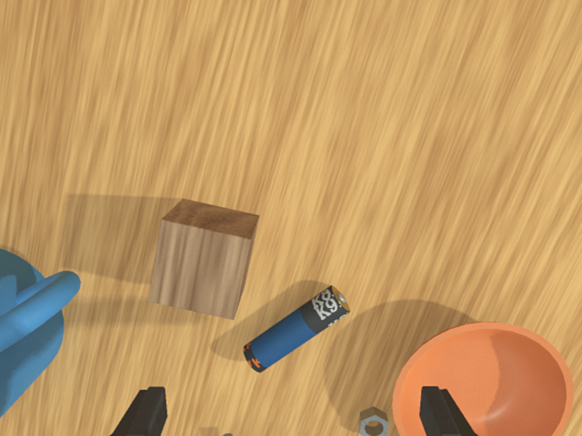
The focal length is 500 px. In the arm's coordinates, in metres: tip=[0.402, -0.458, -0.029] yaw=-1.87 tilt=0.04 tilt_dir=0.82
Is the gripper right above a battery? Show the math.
Battery: pixel (296, 329)
Where the gripper would land: (297, 325)
Gap right in the picture ≈ -0.001 m
Gap up in the picture ≈ -0.001 m
Picture right, in the arm's axes = (cos(yaw), sin(yaw)) = (cos(-1.87), sin(-1.87)) = (-0.295, -0.956)
Picture up, in the arm's axes = (-sin(yaw), cos(yaw)) = (0.956, -0.295)
Move = gap right × picture right + gap up × picture up = -0.001 × (-0.295, -0.956) + (-0.001) × (0.956, -0.295) = (-0.001, 0.001) m
New position = tip + move = (0.402, -0.458) + (-0.001, 0.001) = (0.401, -0.457) m
Length of the move = √((-0.001)² + 0.001²) = 0.001 m
Lined up (within 0.02 m)? 0.001 < 0.02, so yes
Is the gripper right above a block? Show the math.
Block: pixel (203, 258)
Where the gripper would land: (297, 325)
Gap right in the picture ≈ -0.035 m
Gap up in the picture ≈ 0.037 m
Picture right, in the arm's axes = (cos(yaw), sin(yaw)) = (cos(-1.87), sin(-1.87)) = (-0.295, -0.956)
Picture up, in the arm's axes = (-sin(yaw), cos(yaw)) = (0.956, -0.295)
Move = gap right × picture right + gap up × picture up = -0.035 × (-0.295, -0.956) + 0.037 × (0.956, -0.295) = (0.046, 0.023) m
New position = tip + move = (0.402, -0.458) + (0.046, 0.023) = (0.448, -0.435) m
Length of the move = √(0.046² + 0.023²) = 0.051 m
Lined up (within 0.02 m)? 0.051 ≥ 0.02, so no
